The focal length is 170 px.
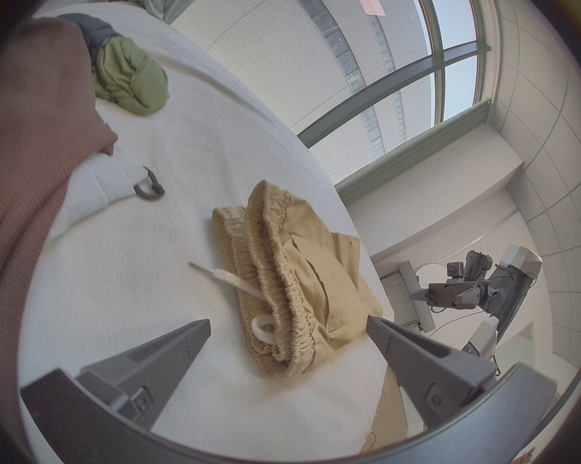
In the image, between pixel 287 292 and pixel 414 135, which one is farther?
pixel 414 135

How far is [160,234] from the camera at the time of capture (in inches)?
3.84

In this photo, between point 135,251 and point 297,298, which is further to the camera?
point 297,298

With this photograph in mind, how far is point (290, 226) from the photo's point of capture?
7.58 inches

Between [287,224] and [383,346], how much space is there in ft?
0.467

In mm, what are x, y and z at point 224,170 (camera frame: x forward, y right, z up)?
(198, -83, 80)

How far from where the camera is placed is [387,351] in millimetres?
64

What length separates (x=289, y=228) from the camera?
0.190m

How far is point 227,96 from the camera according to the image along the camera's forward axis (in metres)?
0.350

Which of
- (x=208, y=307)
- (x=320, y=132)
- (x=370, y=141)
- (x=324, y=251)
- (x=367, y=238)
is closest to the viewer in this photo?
(x=208, y=307)

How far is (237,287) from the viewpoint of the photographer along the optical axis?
0.386ft

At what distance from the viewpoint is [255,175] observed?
0.259 metres

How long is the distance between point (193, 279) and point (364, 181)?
2.078 meters

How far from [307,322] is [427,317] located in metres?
2.526

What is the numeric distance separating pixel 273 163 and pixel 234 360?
1.186 ft

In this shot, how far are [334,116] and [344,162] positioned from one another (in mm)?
564

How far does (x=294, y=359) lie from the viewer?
0.305 ft

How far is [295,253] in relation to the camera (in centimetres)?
16.7

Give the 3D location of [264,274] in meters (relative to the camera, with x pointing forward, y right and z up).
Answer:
(0.116, -0.019, -0.030)

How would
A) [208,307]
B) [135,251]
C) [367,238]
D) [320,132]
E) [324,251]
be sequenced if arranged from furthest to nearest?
[367,238]
[320,132]
[324,251]
[208,307]
[135,251]

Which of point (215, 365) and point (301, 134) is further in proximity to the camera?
point (301, 134)

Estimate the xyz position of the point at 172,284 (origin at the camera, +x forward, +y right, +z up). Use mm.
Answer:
(90, -75, -33)

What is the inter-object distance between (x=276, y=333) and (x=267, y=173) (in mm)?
273
